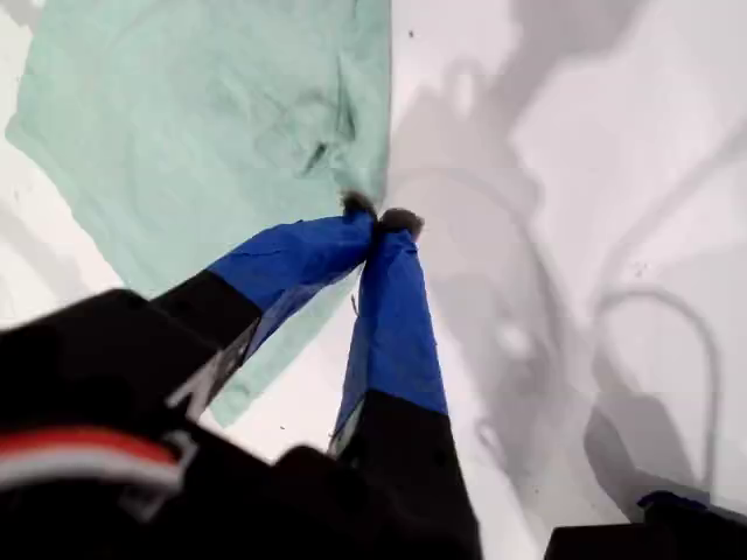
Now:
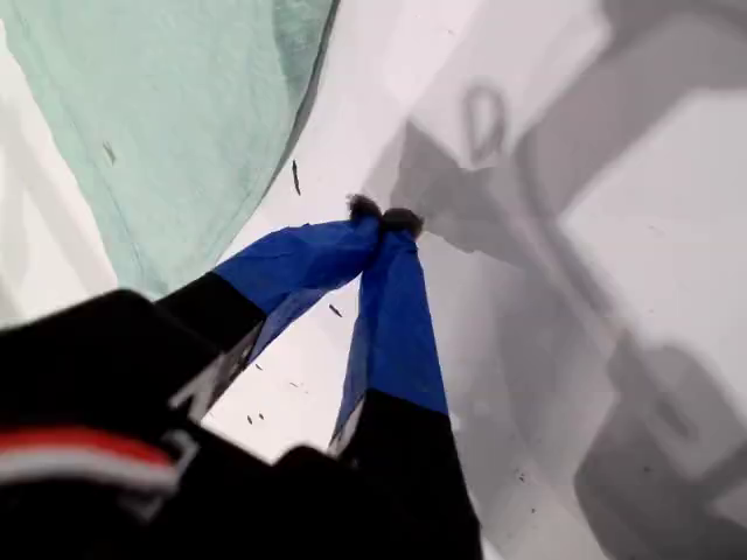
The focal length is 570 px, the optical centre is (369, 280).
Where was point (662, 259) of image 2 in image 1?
[619, 334]
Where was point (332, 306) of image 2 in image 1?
hidden
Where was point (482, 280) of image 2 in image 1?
[512, 355]
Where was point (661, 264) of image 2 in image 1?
[619, 336]
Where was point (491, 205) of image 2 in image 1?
[515, 309]
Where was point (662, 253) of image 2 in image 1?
[618, 331]
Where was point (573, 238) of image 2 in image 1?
[567, 325]
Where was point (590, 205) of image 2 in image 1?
[575, 307]
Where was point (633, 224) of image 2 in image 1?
[600, 316]
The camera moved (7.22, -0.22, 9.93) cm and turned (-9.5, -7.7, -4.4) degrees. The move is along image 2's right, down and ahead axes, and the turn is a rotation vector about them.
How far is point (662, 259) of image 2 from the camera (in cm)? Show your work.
Match in image 1: (619, 334)
Lens distortion: small
Corrected for the turn = (619, 334) rotated by (9.5, 7.7, 4.4) degrees = (714, 263)
Disparity in x = 714 - 662 = 52 px
Pixels from centre = 714 - 369 = 345 px
Depth = (focal length × move right - pixels from centre × move ahead) / disparity = (570 × 7.22 - 345 × 9.93) / 52 = (4115.4 - 3425.85) / 52 = 689.55 / 52 = 13.3 cm
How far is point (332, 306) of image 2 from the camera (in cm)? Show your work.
Match in image 1: hidden, so can't triangulate
Depth ≈ 21.2 cm
